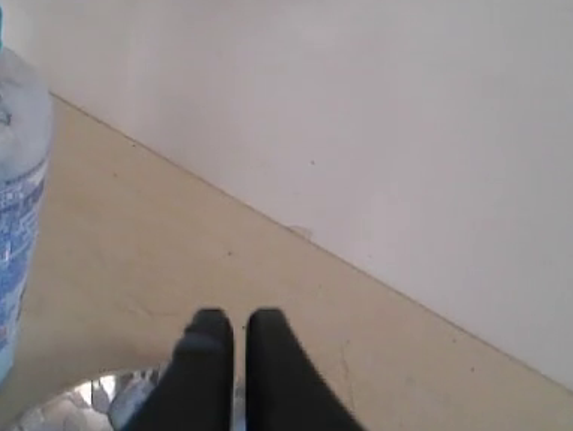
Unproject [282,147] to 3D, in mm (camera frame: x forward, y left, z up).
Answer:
(545, 3, 51)

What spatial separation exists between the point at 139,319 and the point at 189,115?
0.177m

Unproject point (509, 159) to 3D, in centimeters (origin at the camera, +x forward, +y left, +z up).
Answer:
(46.9, -13.9, 3.6)

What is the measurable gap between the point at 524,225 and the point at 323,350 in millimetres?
153

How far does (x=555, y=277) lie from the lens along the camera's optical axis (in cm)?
49.6

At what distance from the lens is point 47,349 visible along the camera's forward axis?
427 mm

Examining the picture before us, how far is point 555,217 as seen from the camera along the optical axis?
474 millimetres

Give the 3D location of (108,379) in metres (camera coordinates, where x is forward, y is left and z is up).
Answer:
(0.408, 0.097, -0.089)

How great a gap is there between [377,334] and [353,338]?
0.021 meters

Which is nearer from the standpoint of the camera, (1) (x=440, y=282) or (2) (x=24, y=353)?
(2) (x=24, y=353)

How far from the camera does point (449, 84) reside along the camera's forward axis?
462 millimetres

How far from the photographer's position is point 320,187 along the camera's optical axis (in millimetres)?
547

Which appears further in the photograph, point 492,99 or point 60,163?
point 60,163

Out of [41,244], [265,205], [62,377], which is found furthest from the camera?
[265,205]

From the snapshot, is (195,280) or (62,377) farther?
(195,280)

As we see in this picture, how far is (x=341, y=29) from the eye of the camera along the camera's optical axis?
0.476m

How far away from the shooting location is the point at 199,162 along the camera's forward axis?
0.590 metres

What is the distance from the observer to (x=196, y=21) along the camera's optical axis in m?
0.522

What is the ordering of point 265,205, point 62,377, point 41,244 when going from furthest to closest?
point 265,205 → point 41,244 → point 62,377

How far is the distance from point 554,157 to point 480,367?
6.37 inches

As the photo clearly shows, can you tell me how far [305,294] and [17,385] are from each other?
210 mm

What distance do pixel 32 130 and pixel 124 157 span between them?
0.974 feet

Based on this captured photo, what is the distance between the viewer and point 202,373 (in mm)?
94
